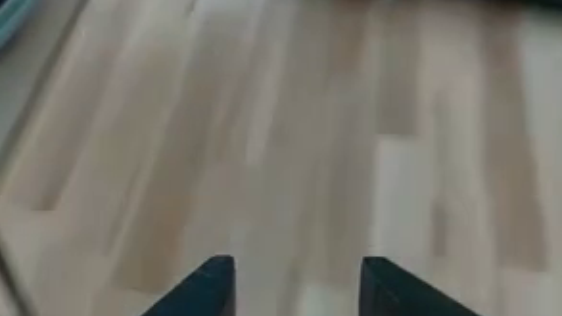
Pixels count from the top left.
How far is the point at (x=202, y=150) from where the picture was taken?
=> 481 millimeters
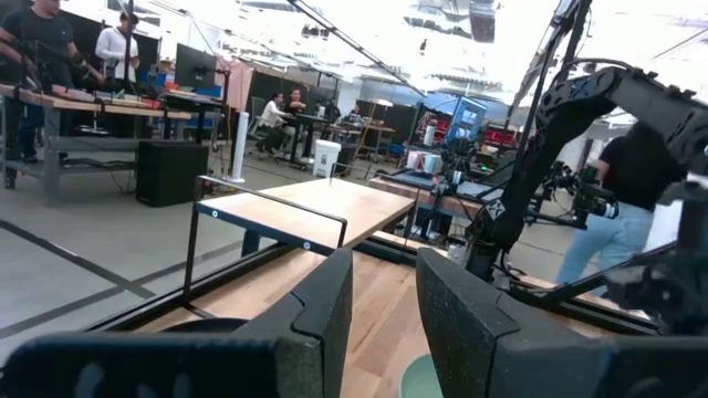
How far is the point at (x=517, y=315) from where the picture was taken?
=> 65 millimeters
